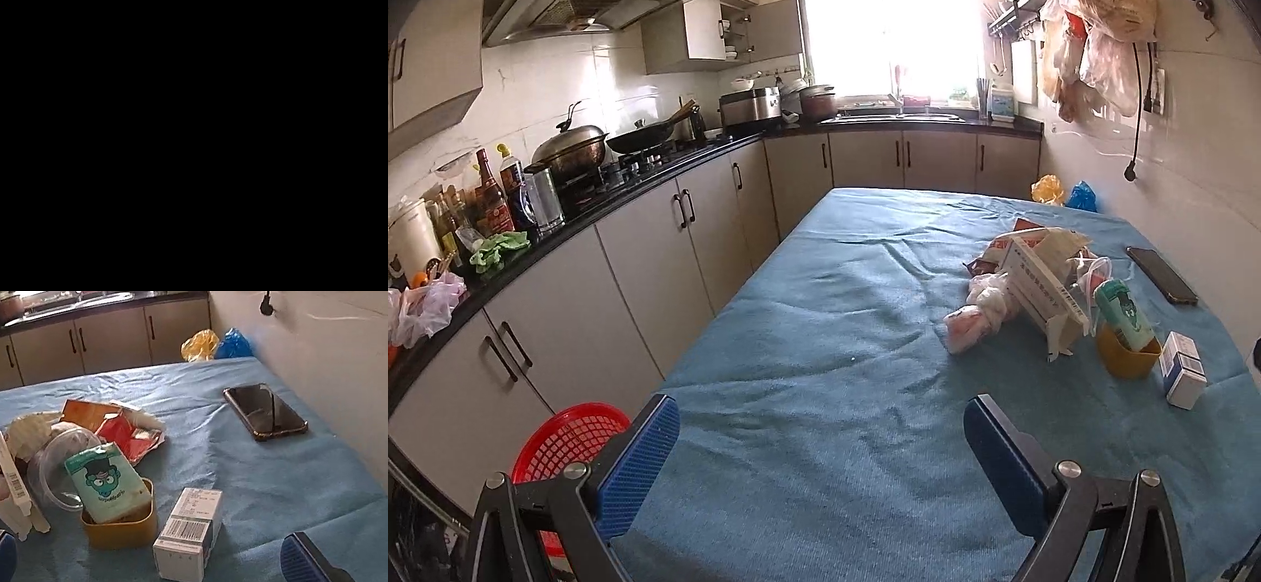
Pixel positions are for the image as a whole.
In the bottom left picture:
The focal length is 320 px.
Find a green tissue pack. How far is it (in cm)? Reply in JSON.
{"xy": [105, 482], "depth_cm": 28.0}
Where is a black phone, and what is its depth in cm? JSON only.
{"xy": [265, 412], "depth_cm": 43.0}
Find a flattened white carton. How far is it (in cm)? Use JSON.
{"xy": [14, 482], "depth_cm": 27.6}
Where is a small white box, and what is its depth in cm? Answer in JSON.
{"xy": [191, 535], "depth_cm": 22.3}
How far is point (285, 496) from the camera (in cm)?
29.0
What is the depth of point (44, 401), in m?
0.599
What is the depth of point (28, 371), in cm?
164.3
